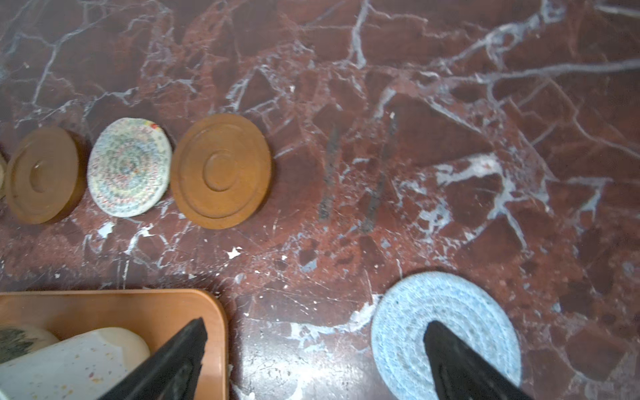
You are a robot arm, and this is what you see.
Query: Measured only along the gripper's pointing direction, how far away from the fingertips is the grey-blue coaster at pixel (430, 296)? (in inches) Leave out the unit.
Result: 2.7
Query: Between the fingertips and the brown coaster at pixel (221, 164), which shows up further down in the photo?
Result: The fingertips.
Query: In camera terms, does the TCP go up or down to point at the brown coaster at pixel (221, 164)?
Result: up
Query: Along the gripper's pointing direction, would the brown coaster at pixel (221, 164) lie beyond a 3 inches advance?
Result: Yes.
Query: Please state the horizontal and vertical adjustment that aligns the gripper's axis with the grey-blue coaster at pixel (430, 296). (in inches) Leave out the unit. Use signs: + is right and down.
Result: [3.9, 2.4]
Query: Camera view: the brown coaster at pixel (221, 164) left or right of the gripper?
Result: left
